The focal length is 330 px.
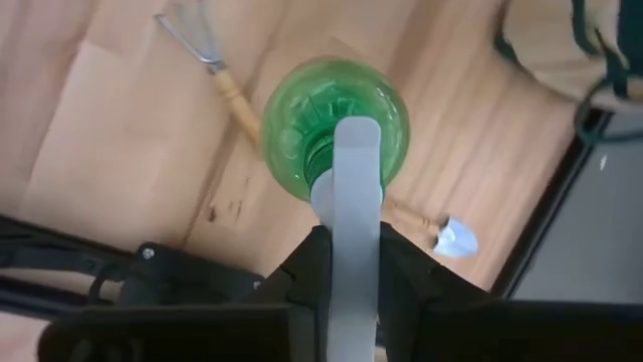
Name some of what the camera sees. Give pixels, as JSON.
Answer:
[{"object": "spray bottle", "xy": [337, 125]}]

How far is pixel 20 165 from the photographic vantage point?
0.889 ft

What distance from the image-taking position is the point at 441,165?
37.6 cm

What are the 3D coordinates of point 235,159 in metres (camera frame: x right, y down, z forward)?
(-0.080, -0.023, 0.315)

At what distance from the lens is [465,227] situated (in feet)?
1.321

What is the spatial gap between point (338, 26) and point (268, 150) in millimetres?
199

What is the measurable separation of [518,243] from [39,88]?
0.545 m

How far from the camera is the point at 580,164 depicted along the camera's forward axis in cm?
41.3

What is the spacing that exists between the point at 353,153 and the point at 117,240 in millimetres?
290

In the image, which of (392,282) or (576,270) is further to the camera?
(576,270)

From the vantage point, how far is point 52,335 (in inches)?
1.38

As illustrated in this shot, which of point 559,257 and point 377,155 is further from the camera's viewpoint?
point 559,257

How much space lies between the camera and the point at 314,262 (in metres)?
0.075

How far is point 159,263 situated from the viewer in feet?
0.962

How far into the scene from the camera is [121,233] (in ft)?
0.993

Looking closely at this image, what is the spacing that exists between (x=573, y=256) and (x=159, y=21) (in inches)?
22.51

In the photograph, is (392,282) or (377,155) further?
(377,155)

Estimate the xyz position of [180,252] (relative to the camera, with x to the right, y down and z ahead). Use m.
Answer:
(-0.130, 0.066, 0.305)
